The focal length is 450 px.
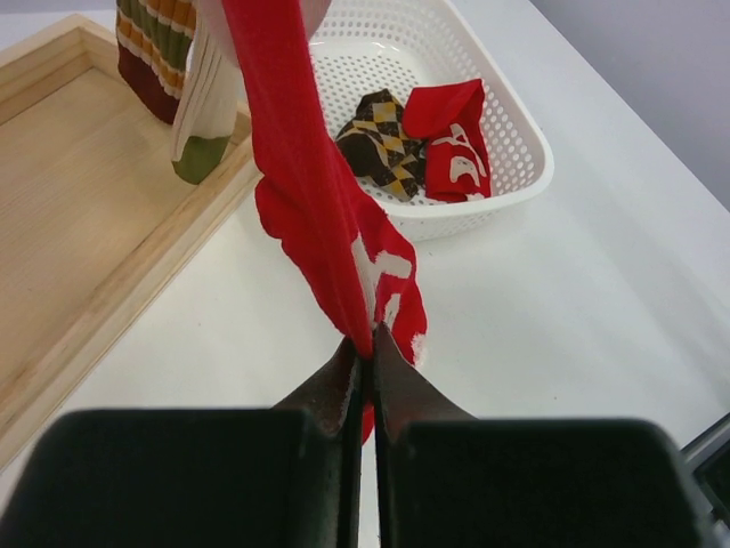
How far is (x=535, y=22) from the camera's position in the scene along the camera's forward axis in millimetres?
745

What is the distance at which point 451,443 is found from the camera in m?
0.033

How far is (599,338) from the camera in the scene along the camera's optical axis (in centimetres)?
44.9

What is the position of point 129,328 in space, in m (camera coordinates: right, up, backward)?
(-0.191, -0.041, -0.350)

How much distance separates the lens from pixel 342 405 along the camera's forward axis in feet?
0.268

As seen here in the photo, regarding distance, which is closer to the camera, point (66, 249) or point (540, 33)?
point (66, 249)

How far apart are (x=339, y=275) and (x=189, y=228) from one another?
29.2 centimetres

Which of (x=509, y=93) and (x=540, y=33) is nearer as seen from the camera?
(x=509, y=93)

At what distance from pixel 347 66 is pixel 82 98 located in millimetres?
299

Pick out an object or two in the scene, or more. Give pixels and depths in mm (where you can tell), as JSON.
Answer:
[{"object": "long red sock", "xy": [325, 217], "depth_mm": 94}, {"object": "brown-and-cream checkered sock", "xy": [375, 137], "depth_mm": 470}, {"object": "striped sock", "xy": [161, 46], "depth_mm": 319}, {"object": "white basket", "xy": [479, 215]}, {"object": "flat wooden tray", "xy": [80, 206], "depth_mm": 386}]

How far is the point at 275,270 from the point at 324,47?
12.97 inches

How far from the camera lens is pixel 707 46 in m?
0.618

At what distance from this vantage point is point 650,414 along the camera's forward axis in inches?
16.48

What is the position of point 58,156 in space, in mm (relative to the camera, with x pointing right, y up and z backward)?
(-287, 109, -405)

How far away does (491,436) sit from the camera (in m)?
0.033

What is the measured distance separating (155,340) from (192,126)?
169 millimetres

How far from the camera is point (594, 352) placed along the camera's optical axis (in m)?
0.439

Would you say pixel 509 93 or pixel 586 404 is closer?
pixel 586 404
